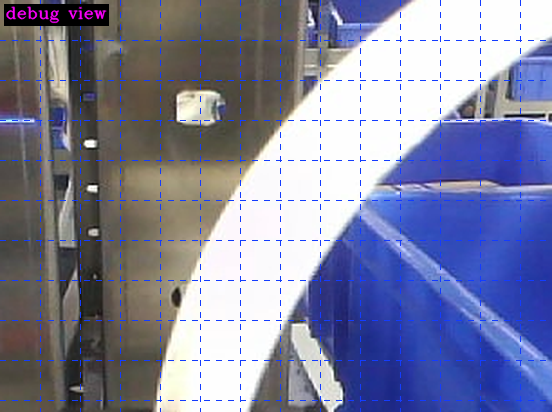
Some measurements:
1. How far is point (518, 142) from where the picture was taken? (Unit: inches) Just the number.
40.9
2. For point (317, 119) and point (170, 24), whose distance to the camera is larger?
point (170, 24)
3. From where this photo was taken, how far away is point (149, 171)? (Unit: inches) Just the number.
9.0
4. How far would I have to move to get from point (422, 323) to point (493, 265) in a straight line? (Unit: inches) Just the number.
8.6
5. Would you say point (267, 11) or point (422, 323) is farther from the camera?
point (422, 323)
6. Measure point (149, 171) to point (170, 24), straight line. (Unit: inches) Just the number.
1.8
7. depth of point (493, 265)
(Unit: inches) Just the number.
25.0
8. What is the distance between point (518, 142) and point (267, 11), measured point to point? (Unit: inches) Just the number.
34.8
